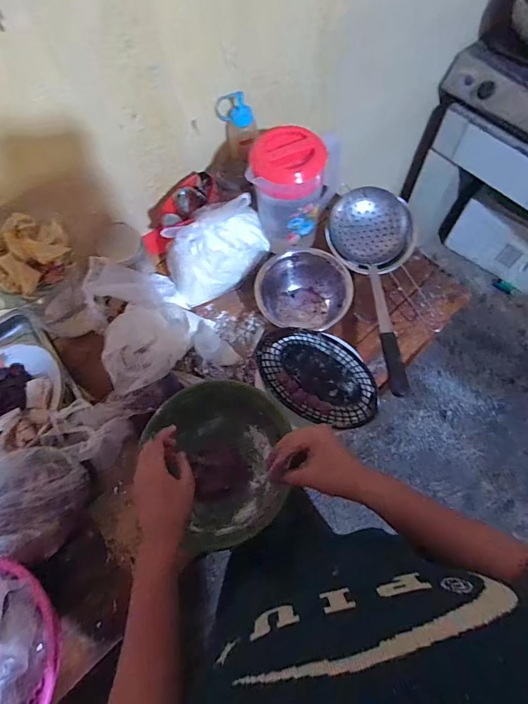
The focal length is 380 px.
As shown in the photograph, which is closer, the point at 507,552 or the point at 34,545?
the point at 507,552

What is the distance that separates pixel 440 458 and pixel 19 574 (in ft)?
4.372

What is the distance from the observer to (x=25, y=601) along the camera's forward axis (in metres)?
0.531

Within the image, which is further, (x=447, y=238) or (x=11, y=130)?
(x=447, y=238)

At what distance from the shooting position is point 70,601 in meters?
0.599

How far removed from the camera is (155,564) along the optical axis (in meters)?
0.451

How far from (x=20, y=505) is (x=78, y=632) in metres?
0.212

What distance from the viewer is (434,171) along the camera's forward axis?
1.476 metres

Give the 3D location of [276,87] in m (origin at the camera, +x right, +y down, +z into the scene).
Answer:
(0.028, -0.573, 0.802)

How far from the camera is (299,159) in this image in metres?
0.619

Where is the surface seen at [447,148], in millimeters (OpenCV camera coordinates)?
(673, -750, 1368)

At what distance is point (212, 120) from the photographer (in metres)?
0.759

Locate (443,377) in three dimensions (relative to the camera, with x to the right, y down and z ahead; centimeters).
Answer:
(72.3, 10.1, 152.5)

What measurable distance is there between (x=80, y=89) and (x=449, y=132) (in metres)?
1.252

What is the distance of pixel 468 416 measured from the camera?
58.21 inches

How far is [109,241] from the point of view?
32.68 inches

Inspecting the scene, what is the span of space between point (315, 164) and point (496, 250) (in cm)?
132.3

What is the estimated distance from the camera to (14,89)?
0.530 metres

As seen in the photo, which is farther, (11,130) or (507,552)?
(11,130)

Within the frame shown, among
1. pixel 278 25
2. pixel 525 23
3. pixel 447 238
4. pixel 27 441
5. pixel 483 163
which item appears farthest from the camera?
pixel 447 238

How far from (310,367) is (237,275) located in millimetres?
248

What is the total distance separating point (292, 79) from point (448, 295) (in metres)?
0.575

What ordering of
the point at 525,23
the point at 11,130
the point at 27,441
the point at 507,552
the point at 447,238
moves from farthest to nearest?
the point at 447,238 → the point at 525,23 → the point at 27,441 → the point at 11,130 → the point at 507,552
